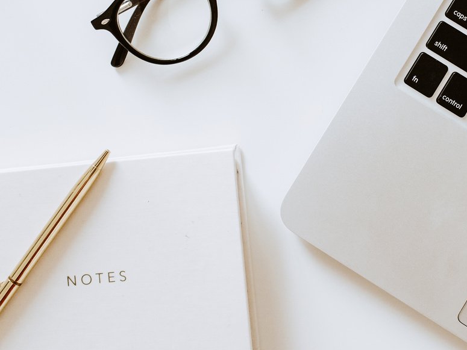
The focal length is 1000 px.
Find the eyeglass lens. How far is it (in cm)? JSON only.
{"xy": [166, 18], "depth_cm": 55.2}
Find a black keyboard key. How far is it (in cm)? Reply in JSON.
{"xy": [466, 54], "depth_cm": 51.9}
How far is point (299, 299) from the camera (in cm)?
54.1
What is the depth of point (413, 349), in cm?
54.0
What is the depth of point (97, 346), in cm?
52.1
